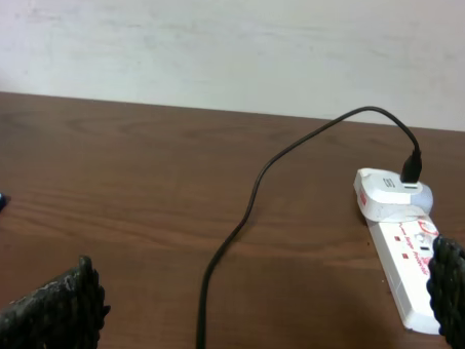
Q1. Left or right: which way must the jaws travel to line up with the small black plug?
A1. right

